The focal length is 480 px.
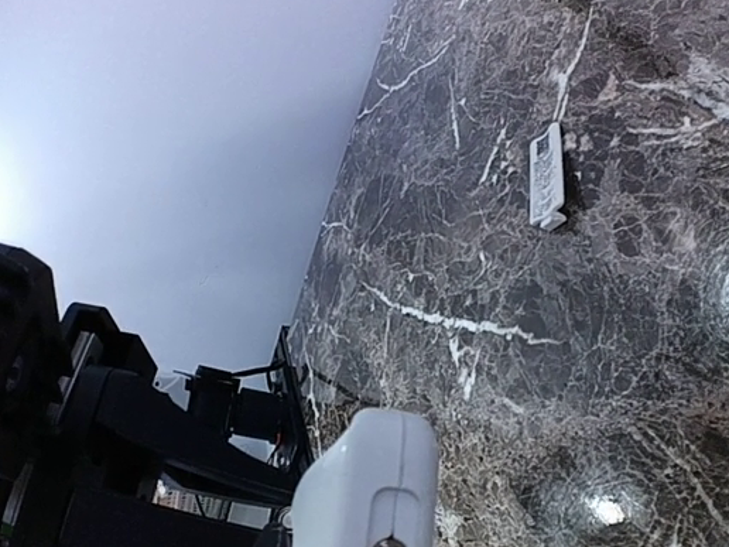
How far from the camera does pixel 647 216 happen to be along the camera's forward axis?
0.164 m

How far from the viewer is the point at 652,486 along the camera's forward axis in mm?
130

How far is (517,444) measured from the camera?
0.201m

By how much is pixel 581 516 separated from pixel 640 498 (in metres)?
0.029

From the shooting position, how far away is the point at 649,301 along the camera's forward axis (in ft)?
0.510

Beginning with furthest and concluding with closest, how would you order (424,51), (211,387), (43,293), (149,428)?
(211,387), (424,51), (149,428), (43,293)

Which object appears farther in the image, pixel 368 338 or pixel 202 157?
pixel 202 157

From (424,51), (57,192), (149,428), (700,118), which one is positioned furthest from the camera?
(57,192)

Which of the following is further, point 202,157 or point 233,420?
point 202,157

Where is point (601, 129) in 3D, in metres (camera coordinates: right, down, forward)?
(0.109, -0.067, 0.199)

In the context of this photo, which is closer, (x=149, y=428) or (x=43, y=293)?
(x=43, y=293)

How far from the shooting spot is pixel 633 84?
183 mm

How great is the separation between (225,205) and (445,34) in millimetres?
420

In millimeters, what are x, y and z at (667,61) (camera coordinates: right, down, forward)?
(128, -90, 164)

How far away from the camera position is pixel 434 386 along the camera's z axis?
11.33 inches

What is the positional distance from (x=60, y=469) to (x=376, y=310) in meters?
0.321

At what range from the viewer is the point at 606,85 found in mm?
199

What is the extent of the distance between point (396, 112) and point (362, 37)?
0.240m

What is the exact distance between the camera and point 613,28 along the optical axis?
0.654ft

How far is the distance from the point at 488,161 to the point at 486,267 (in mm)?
72

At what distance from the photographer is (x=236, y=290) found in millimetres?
746

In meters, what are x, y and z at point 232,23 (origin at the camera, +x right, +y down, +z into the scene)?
(-0.187, -0.367, 0.625)

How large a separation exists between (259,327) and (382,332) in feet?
1.415
